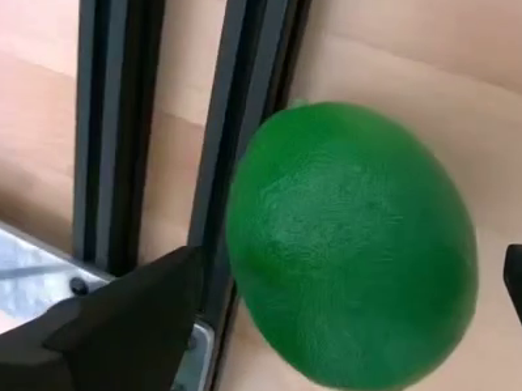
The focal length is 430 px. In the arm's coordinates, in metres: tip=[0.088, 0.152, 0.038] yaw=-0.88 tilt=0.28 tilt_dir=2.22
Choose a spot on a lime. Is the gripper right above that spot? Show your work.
Lime: pixel (347, 260)
Where the gripper would land: (351, 266)
Error right in the image: about 0.001 m
Error up in the image: about 0.008 m
Image right, in the arm's axes = (cos(yaw), sin(yaw)) = (cos(-0.88), sin(-0.88)) = (0.637, -0.771)
Image up, in the arm's axes = (-sin(yaw), cos(yaw)) = (0.771, 0.637)
Move = error right * image right + error up * image up = 0.001 * (0.637, -0.771) + 0.008 * (0.771, 0.637) = (0.007, 0.004) m
New position = tip + move = (0.088, 0.152) + (0.007, 0.004) = (0.095, 0.156) m
Length of the move = sqrt(0.007^2 + 0.004^2) = 0.008 m
Lined up (within 0.02 m)? 0.008 < 0.02, so yes
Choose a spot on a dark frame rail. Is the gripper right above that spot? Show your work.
Dark frame rail: pixel (250, 109)
Where the gripper would land: (351, 266)
Error right in the image: about -0.040 m
Error up in the image: about 0.035 m
Image right, in the arm's axes = (cos(yaw), sin(yaw)) = (cos(-0.88), sin(-0.88)) = (0.637, -0.771)
Image up, in the arm's axes = (-sin(yaw), cos(yaw)) = (0.771, 0.637)
Move = error right * image right + error up * image up = -0.040 * (0.637, -0.771) + 0.035 * (0.771, 0.637) = (0.002, 0.053) m
New position = tip + move = (0.088, 0.152) + (0.002, 0.053) = (0.090, 0.205) m
Length of the move = sqrt(0.002^2 + 0.053^2) = 0.053 m
Lined up (within 0.02 m)? 0.053 >= 0.02, so no
